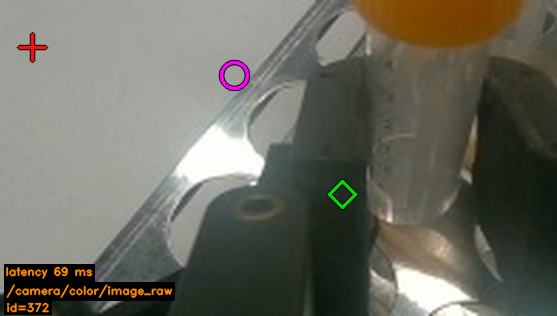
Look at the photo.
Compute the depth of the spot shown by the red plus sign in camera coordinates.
9.4 inches
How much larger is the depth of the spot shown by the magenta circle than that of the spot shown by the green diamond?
5.6 inches
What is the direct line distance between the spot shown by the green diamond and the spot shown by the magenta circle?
5.9 inches
